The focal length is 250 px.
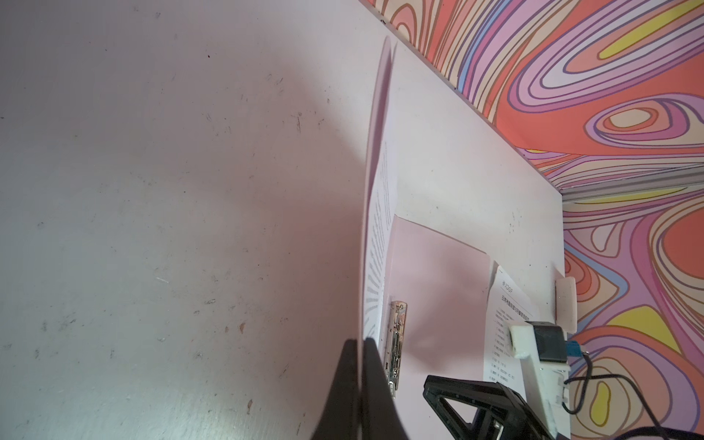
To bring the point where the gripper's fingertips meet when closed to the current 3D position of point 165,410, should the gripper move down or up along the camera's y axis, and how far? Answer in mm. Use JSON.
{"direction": "down", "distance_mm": 85}

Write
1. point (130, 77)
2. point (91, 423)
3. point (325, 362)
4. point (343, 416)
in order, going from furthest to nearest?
1. point (325, 362)
2. point (130, 77)
3. point (91, 423)
4. point (343, 416)

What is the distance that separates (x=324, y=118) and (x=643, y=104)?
610 mm

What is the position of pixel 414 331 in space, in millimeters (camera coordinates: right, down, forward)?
(82, 147, 334)

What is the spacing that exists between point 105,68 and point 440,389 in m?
0.401

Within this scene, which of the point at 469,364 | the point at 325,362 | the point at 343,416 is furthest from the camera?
the point at 469,364

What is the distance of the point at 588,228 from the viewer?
71.0cm

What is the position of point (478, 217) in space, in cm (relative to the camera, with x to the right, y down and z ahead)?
(23.1, 0.4, 45.8)

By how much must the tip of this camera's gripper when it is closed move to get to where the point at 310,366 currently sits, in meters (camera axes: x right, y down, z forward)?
(-0.044, 0.091, 0.155)

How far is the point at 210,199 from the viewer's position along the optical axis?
0.708ft

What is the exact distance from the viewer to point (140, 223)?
0.616 ft

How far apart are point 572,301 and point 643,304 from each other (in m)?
0.188

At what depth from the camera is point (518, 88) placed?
0.477 m

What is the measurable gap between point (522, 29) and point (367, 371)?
51.1 cm

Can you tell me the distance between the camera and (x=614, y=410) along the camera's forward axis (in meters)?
0.577

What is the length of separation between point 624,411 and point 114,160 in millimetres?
996

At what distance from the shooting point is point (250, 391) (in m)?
0.217

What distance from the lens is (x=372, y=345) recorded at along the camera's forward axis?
8.8 cm

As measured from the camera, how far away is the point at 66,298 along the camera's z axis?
0.534ft

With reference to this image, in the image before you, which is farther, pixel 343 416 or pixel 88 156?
pixel 88 156

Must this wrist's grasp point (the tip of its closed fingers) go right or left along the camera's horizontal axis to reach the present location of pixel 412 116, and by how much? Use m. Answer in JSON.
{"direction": "right", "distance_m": 0.091}

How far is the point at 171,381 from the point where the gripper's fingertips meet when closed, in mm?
181

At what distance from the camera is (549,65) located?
1.400 ft

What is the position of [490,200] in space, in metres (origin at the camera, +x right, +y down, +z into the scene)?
(0.270, -0.030, 0.489)

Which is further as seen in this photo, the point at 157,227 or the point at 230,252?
the point at 230,252

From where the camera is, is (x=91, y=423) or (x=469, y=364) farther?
(x=469, y=364)

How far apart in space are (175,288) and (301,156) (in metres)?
0.160
